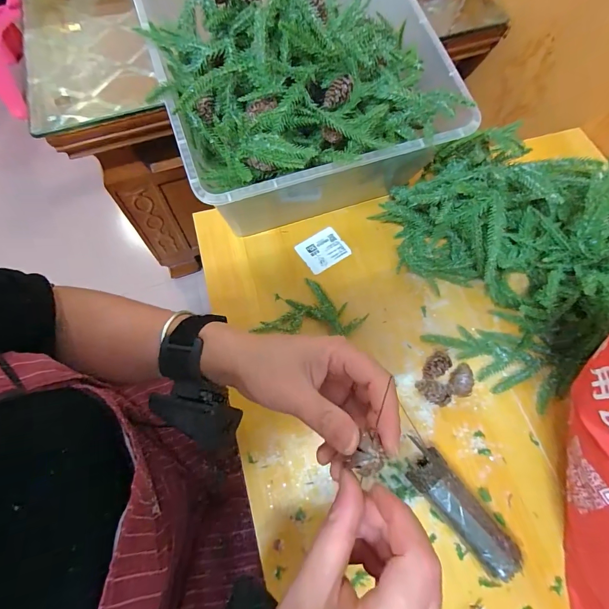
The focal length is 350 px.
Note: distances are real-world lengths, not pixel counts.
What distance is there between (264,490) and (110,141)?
545 millimetres

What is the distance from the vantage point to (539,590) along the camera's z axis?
0.329m

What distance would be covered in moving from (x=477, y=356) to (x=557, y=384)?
88 mm

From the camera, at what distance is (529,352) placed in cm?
40.7

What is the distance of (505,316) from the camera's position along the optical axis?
1.374ft

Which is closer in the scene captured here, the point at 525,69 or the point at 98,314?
the point at 98,314

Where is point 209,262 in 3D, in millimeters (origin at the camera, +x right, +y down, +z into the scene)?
(-125, -56, 452)

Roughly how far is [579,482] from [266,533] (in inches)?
10.78

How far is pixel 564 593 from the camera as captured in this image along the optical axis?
327 mm

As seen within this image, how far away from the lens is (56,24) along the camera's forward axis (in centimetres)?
59.3

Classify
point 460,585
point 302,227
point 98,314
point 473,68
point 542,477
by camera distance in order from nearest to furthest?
point 98,314 → point 460,585 → point 542,477 → point 302,227 → point 473,68

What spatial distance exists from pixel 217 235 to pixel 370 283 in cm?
20.7

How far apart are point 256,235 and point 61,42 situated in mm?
503

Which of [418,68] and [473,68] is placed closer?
[418,68]

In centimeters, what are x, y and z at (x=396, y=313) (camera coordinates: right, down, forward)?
(10.8, 0.9, 42.3)

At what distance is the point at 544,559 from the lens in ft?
1.112

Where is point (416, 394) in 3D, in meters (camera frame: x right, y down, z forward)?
(0.120, 0.096, 0.387)

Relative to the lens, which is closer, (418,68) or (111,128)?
(418,68)

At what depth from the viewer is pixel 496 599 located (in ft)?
1.070

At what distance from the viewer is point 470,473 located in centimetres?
36.1

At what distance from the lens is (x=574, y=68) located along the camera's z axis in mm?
553

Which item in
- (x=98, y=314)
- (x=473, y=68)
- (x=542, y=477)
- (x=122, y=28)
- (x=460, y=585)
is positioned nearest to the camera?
(x=98, y=314)

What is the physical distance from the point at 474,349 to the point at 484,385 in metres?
0.039
